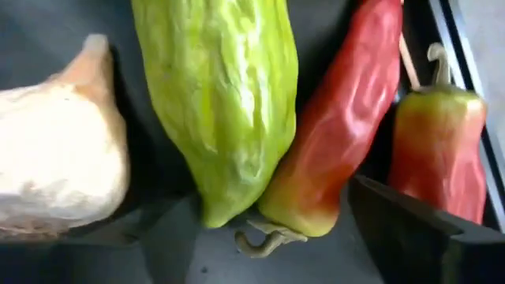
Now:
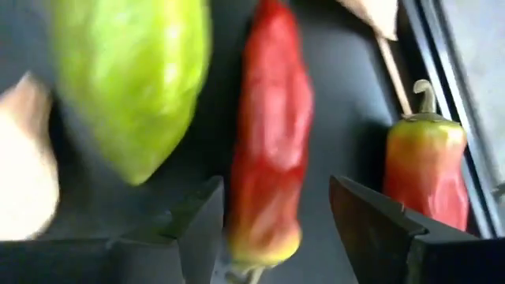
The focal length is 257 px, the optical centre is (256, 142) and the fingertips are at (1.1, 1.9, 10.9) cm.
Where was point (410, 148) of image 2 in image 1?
[423, 125]
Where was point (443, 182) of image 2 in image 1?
[459, 162]
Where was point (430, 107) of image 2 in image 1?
[445, 77]
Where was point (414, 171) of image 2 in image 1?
[427, 151]
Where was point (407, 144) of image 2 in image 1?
[419, 121]
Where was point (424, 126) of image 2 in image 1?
[439, 99]
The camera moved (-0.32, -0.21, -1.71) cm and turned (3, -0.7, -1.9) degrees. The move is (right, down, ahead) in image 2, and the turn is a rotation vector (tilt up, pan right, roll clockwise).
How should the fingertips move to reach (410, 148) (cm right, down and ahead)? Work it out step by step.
In image 1: (423, 125)
Lens distortion: small
Without the rotation = (423, 125) rotated by (-3, 0.7, 1.9) degrees = (427, 144)
Disparity in x = 427 - 410 = 17 px
Pixels from centre = 427 - 256 = 171 px
Depth = (focal length * move right - pixels from centre * move ahead) / disparity = (257 * (-0.32) - 171 * (-1.71)) / 17 = (-82.24 - (-292.41)) / 17 = 210.17 / 17 = 12.4 cm
Right of the camera = (x - centre x) * depth / focal length = (410 - 256) * 12.4 / 257 = 7.4 cm
Down from the camera = (y - centre y) * depth / focal length = (148 - 142) * 12.4 / 257 = 0.3 cm
Offset = (right, down, depth) - fingertips = (7.4, 0.3, 12.4) - (1.1, 1.9, 10.9) = (6.3, -1.6, 1.5) cm
Between the fingers? no
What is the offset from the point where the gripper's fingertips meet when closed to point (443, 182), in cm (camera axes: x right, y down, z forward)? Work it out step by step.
In image 1: (459, 162)
Lens distortion: small
Without the rotation = (459, 162) rotated by (-3, 0.7, 1.9) degrees = (464, 183)
Disparity in x = 464 - 443 = 21 px
Pixels from centre = 464 - 256 = 208 px
Depth = (focal length * move right - pixels from centre * move ahead) / disparity = (257 * (-0.32) - 208 * (-1.71)) / 21 = (-82.24 - (-355.68)) / 21 = 273.44 / 21 = 13.0 cm
Right of the camera = (x - centre x) * depth / focal length = (443 - 256) * 13.0 / 257 = 9.5 cm
Down from the camera = (y - centre y) * depth / focal length = (182 - 142) * 13.0 / 257 = 2.0 cm
Offset = (right, down, depth) - fingertips = (9.5, 2.0, 13.0) - (1.1, 1.9, 10.9) = (8.4, 0.1, 2.1) cm
Between the fingers? no
